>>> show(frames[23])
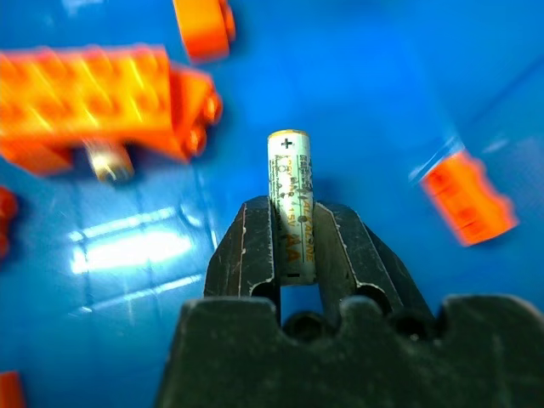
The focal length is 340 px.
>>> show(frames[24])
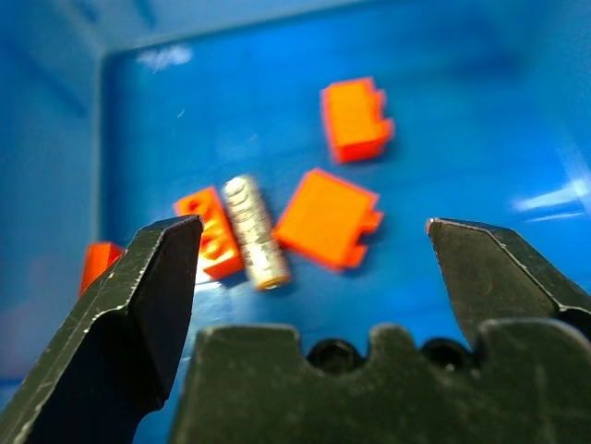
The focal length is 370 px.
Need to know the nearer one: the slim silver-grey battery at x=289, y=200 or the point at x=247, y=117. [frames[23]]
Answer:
the slim silver-grey battery at x=289, y=200
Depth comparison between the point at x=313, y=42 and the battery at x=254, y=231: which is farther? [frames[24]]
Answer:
the point at x=313, y=42
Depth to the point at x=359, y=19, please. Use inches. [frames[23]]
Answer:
about 6.2 in
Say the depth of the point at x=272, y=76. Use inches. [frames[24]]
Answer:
about 7.6 in
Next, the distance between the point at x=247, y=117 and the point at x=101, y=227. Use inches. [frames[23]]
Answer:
about 2.9 in
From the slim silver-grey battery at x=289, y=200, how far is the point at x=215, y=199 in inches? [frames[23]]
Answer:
about 1.6 in
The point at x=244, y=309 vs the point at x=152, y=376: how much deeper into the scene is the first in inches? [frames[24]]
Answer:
about 3.5 in
